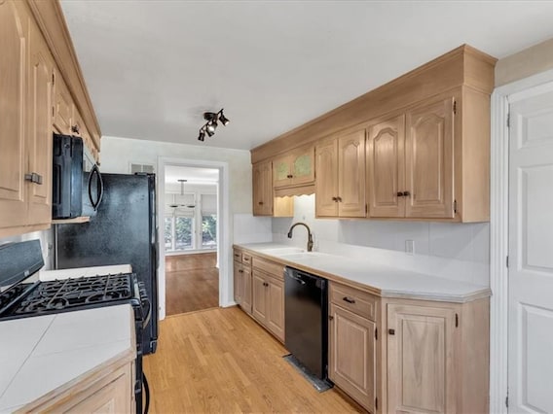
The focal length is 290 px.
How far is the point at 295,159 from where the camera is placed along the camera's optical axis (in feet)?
10.9

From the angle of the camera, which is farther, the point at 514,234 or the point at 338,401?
the point at 338,401

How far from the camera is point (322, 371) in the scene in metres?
2.34

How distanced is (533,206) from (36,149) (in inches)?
94.3

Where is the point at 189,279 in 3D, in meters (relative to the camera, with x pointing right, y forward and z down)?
(-1.72, 5.90, 1.44)

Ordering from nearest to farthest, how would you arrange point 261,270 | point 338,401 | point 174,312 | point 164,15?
point 164,15
point 338,401
point 261,270
point 174,312

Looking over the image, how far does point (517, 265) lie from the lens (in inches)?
66.7

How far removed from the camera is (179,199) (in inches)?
363

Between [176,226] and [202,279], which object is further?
[176,226]

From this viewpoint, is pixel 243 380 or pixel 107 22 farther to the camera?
pixel 243 380

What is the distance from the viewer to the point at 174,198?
9198mm

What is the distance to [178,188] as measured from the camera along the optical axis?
9.19 metres

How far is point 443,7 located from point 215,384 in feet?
9.40

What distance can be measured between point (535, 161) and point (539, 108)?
0.30 metres

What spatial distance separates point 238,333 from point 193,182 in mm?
6135

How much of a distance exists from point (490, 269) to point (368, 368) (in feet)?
3.32

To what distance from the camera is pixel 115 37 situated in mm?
1544

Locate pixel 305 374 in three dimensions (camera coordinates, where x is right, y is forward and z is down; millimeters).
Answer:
(249, 2508, 1435)

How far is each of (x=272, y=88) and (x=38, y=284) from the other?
2.01 m

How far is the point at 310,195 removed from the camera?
344 cm

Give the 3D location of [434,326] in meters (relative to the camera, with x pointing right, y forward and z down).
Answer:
(0.95, 1.73, 0.72)

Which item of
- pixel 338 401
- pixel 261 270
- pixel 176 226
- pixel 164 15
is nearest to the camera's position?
pixel 164 15

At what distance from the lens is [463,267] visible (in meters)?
1.96
